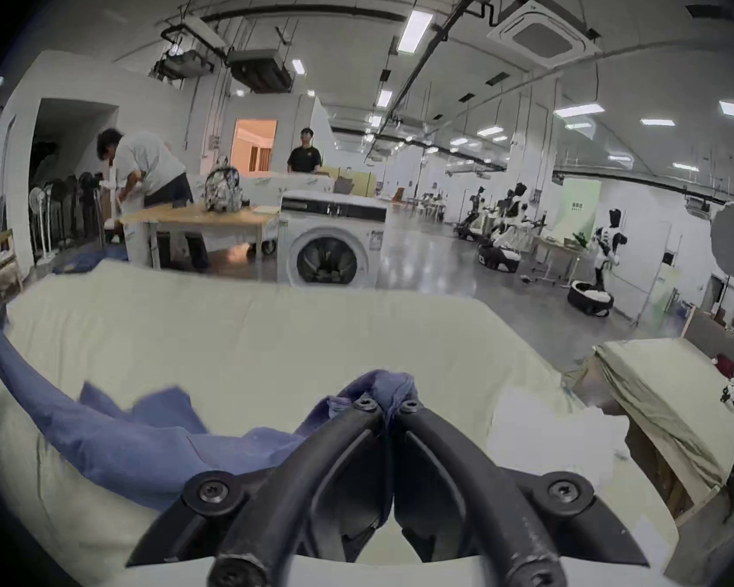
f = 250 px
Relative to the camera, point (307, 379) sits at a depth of 46.8 cm.
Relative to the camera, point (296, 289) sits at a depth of 83.4 cm.
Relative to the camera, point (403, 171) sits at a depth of 677.6 cm.
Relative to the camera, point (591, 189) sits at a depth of 289.9 cm.
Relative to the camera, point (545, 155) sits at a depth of 463.1 cm.
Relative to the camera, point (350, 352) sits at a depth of 56.3 cm.
